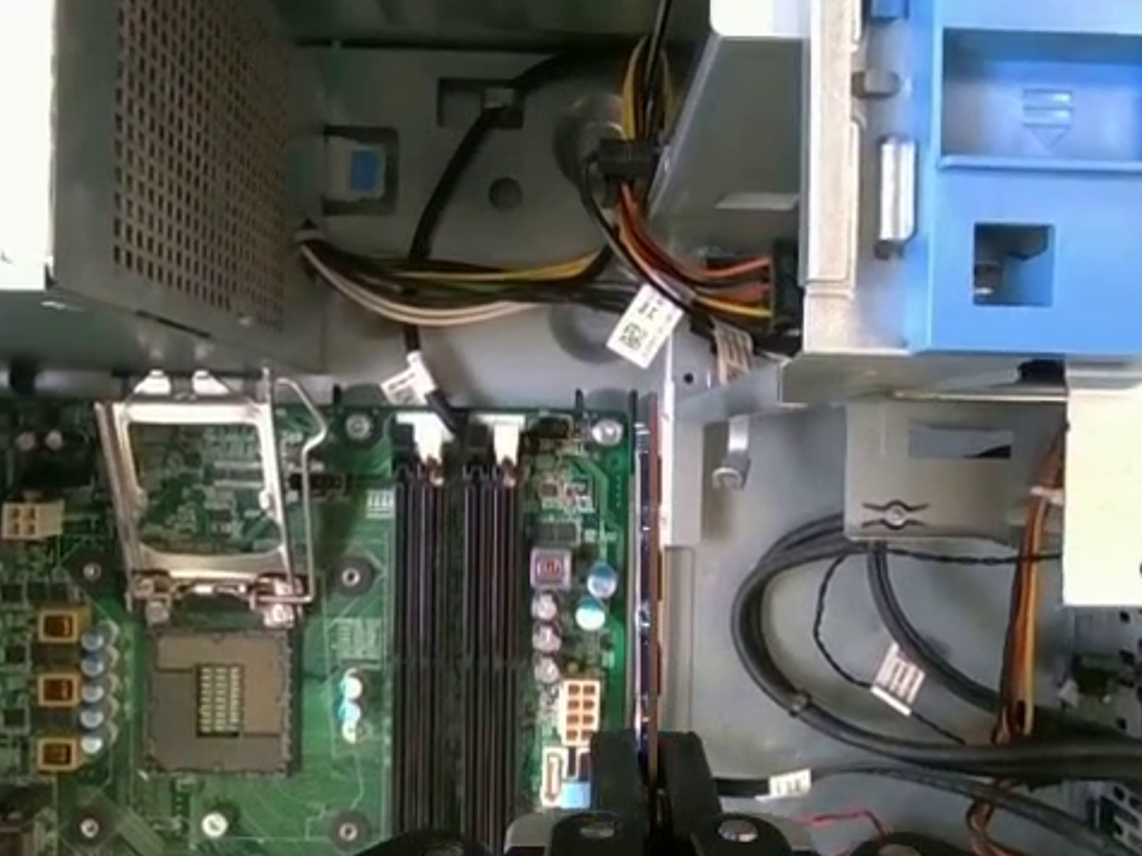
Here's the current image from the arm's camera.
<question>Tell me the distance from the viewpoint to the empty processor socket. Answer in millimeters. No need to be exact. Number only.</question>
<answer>274</answer>
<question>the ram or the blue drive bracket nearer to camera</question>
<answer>blue drive bracket</answer>
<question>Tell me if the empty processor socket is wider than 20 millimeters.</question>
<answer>yes</answer>
